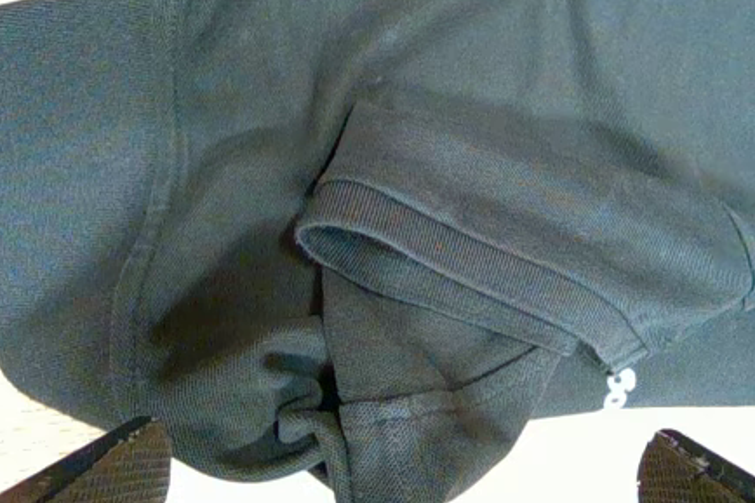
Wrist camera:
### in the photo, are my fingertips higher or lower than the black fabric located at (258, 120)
The fingertips are lower in the photo.

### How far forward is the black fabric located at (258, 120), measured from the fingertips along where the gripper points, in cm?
Estimated 12.6 cm.

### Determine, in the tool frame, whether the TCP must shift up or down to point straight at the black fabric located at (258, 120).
It's up.

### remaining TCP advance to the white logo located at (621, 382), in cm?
11.5 cm ahead.

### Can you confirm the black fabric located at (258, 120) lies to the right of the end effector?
no

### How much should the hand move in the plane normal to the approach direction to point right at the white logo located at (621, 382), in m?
The gripper should go 0.088 m to the right and 0.079 m down.

